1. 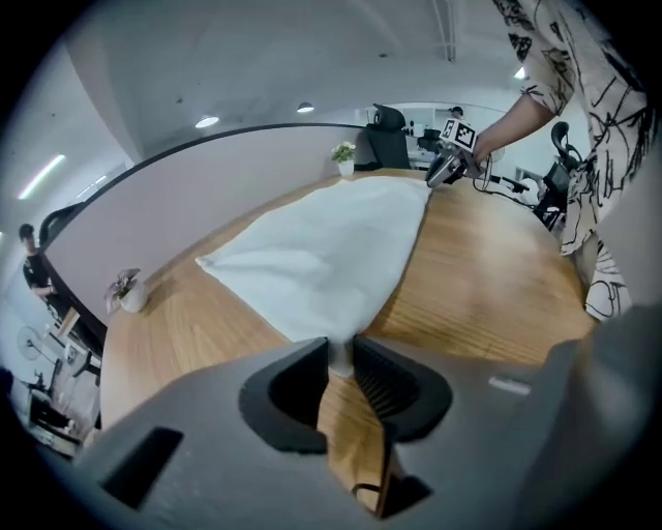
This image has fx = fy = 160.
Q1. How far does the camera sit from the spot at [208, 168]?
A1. The estimated depth of the spot at [208, 168] from the camera is 30.6cm.

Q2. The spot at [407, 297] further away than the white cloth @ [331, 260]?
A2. No.

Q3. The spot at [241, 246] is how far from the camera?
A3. The estimated depth of the spot at [241, 246] from the camera is 24.7cm.

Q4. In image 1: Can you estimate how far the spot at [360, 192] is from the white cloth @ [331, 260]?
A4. Taking depth into account, the white cloth @ [331, 260] and the spot at [360, 192] are 26.3cm apart.

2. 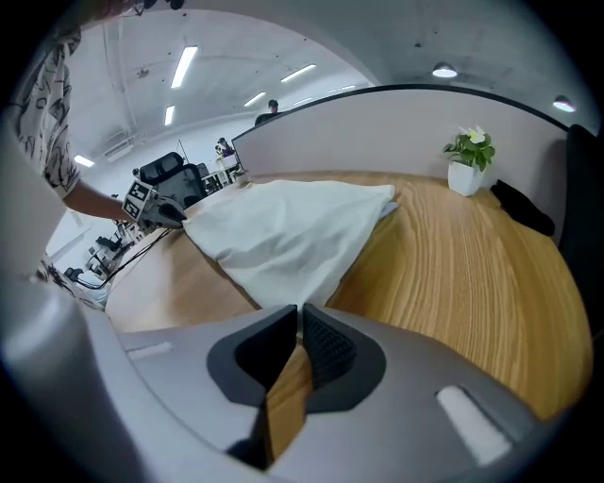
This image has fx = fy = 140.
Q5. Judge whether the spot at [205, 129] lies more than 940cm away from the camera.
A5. No.

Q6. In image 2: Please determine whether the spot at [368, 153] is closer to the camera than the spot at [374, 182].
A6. No.

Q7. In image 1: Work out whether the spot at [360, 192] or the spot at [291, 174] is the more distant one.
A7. Of the spot at [360, 192] and the spot at [291, 174], the more distant from the viewpoint is the spot at [291, 174].

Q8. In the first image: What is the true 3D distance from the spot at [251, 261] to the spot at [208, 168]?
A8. As the crow flies, the spot at [251, 261] to the spot at [208, 168] is 34.8cm.

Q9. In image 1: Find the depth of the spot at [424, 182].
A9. The distance from the camera to the spot at [424, 182] is 38.4cm.

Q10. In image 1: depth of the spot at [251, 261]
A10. The image puts the spot at [251, 261] at a depth of 20.0cm.

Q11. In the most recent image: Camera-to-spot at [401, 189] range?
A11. The depth of the spot at [401, 189] is 27.4cm.

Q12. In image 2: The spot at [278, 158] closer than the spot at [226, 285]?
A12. No.

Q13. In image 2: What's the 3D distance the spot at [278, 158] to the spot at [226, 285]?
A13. The vector from the spot at [278, 158] to the spot at [226, 285] has a length of 61.8cm.

